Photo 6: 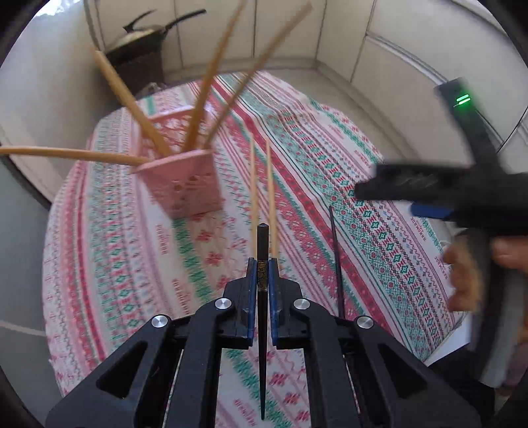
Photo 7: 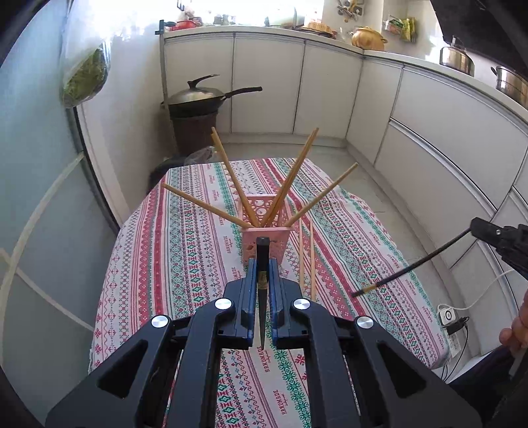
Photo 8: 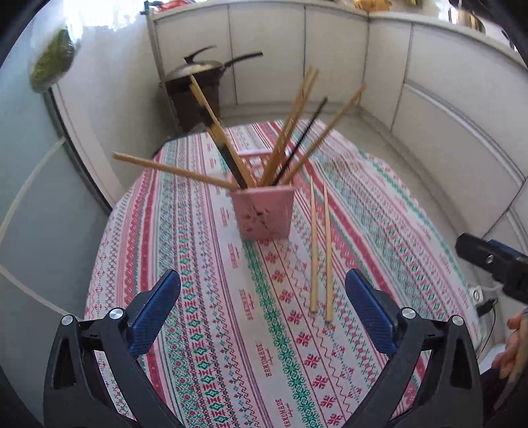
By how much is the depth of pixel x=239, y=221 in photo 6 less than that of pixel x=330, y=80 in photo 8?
75.4 centimeters.

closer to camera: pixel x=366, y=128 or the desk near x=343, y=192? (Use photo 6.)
The desk near x=343, y=192.

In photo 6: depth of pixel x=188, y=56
Approx. 78.8 centimeters.

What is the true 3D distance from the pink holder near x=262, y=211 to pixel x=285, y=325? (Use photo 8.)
Approx. 13.6 centimeters.

